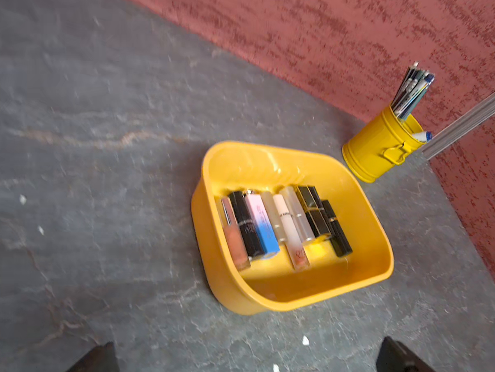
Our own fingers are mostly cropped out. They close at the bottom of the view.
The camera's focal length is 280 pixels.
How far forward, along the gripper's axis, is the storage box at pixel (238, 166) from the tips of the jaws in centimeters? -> about 23.7 cm
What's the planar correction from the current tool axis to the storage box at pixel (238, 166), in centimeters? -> left 1.0 cm, down 2.4 cm
